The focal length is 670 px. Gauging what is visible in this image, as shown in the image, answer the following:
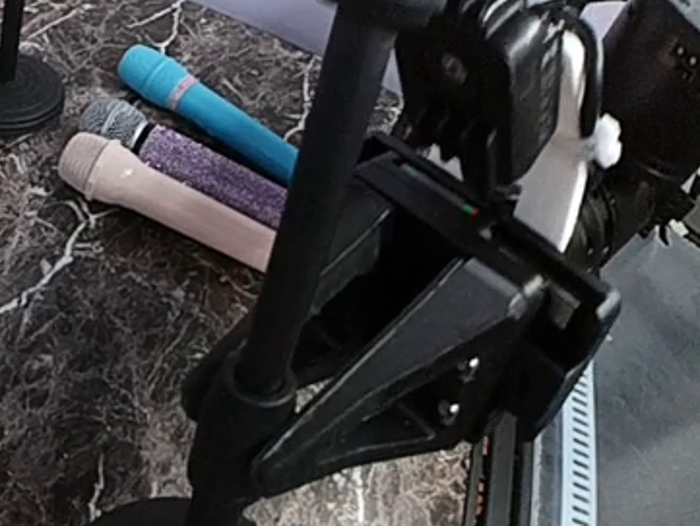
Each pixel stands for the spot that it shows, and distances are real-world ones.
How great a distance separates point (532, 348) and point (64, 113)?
1.568ft

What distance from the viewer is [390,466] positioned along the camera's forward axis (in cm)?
44.2

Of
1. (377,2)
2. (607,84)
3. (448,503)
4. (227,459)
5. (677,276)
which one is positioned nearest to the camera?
(377,2)

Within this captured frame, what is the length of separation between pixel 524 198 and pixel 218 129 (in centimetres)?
41.1

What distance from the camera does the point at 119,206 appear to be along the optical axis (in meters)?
0.49

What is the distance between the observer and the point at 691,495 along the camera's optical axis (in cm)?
55.9

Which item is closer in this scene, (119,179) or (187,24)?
(119,179)

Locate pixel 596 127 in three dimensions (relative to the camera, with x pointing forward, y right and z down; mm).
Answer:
(199, 78, -43)

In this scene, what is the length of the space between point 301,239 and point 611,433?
0.52 meters

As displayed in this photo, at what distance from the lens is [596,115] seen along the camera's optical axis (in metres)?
0.20

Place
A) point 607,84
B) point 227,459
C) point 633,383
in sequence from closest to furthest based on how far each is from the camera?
point 227,459 < point 607,84 < point 633,383

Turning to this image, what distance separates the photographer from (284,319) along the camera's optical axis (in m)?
0.15

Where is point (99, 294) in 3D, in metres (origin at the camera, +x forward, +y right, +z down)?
(0.429, -0.169, 0.020)

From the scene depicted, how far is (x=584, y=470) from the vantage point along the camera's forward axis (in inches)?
20.44

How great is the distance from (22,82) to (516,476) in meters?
0.52

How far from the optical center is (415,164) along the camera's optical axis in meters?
0.21

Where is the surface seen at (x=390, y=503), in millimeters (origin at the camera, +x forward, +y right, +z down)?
(423, 30, 158)

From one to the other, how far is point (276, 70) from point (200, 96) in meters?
0.17

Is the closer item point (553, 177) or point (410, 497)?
point (553, 177)

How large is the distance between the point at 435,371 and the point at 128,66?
492 millimetres

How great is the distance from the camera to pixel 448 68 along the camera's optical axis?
0.14 meters

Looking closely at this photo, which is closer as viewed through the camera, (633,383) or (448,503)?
(448,503)

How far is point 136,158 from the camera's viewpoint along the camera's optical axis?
474 mm
